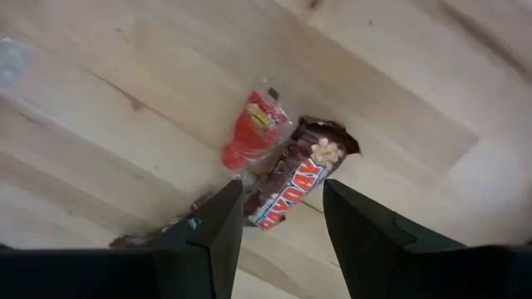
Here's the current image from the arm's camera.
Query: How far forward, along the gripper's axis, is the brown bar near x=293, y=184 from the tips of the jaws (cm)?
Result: Roughly 4 centimetres ahead of the tips.
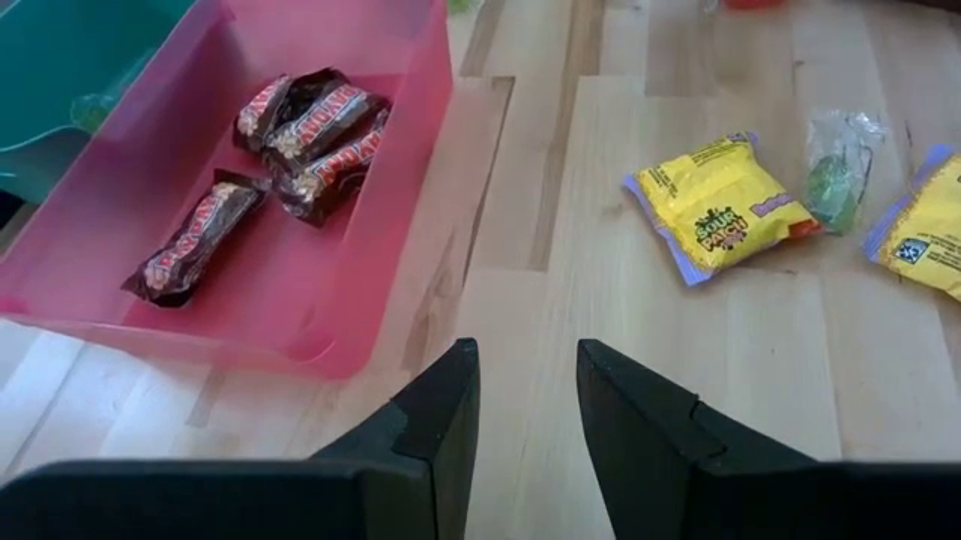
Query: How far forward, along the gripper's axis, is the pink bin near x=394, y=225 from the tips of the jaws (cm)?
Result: Roughly 16 centimetres ahead of the tips.
